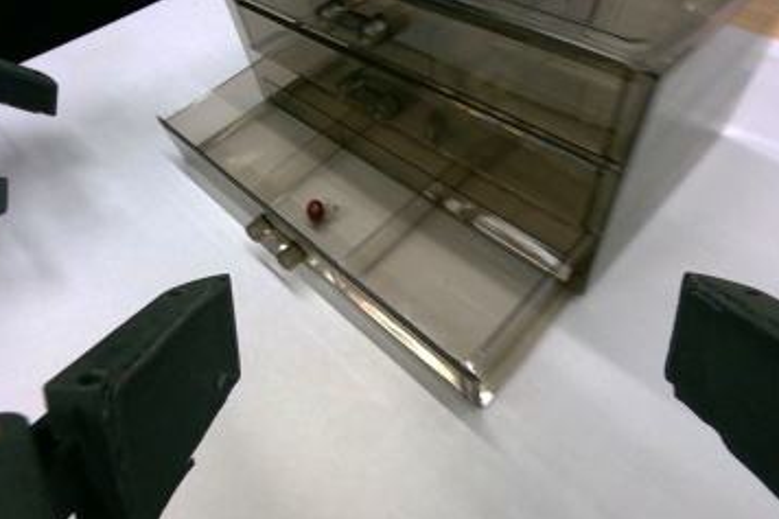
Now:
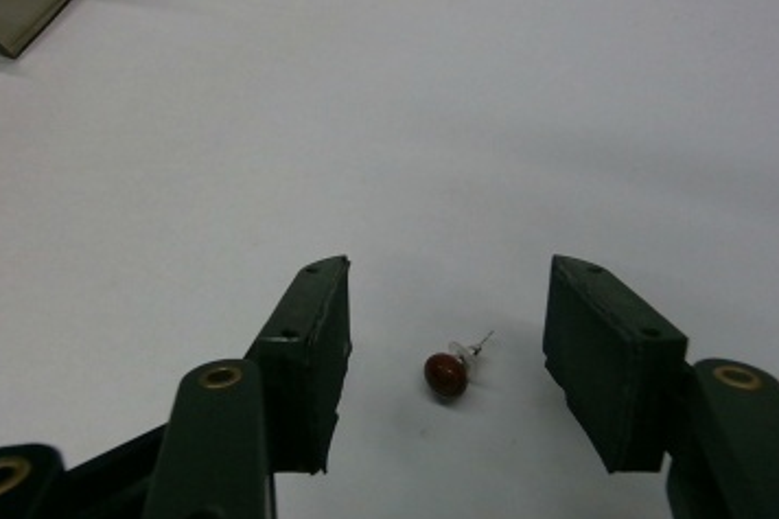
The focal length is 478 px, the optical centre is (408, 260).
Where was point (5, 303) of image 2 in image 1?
out of view
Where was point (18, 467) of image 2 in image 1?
on the gripper
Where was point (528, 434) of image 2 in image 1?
out of view
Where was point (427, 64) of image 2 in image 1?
out of view
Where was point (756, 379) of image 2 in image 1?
on the gripper
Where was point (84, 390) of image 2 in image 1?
out of view
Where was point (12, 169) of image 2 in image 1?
out of view
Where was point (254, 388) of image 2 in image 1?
on the gripper
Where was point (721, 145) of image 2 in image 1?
out of view
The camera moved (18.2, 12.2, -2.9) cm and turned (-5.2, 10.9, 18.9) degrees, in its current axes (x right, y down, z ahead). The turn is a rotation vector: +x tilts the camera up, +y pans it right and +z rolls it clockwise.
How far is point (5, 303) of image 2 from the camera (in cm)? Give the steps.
Match in image 1: out of view, so can't triangulate
Depth ≈ 14.9 cm
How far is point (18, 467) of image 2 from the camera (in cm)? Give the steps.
Match in image 1: it moves with the camera, so can't triangulate
Depth ≈ 5.3 cm
